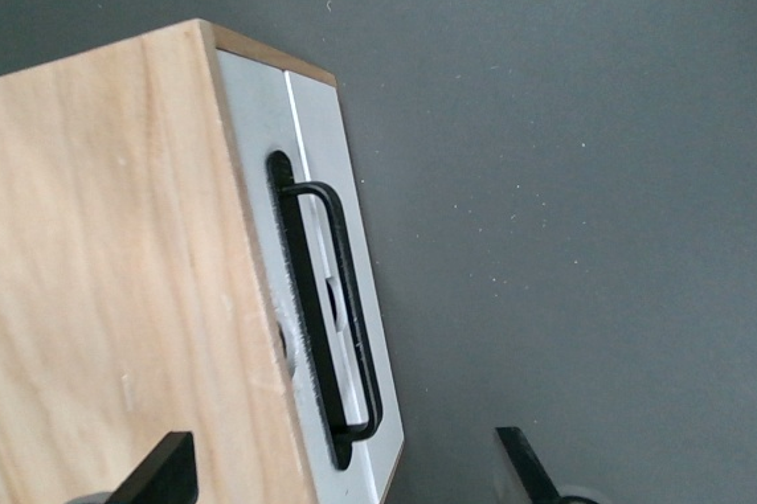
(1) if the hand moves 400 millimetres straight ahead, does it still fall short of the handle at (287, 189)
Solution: no
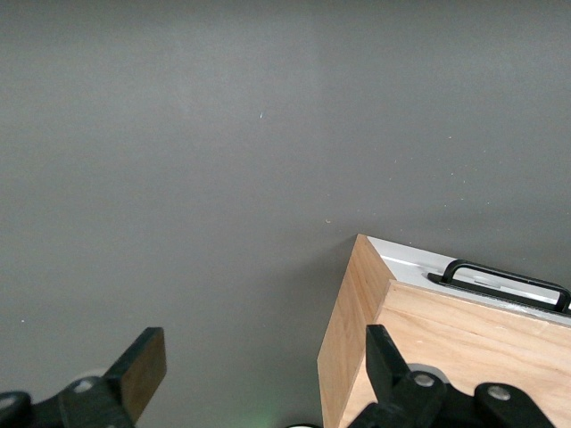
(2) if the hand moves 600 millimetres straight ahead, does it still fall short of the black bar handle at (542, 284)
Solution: no
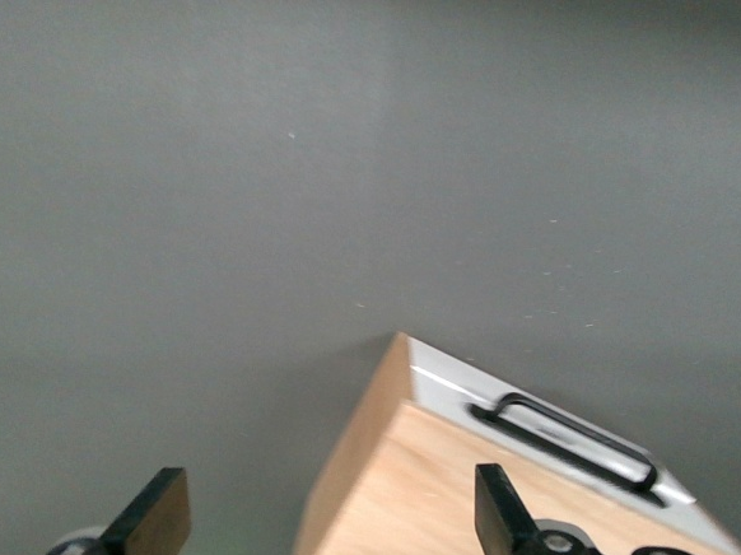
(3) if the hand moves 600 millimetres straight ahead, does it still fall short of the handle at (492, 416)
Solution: no
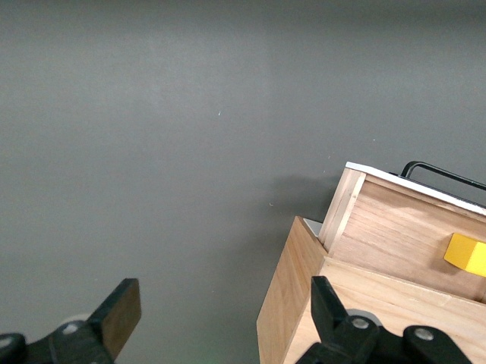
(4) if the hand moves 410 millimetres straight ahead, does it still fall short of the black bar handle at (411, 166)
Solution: no
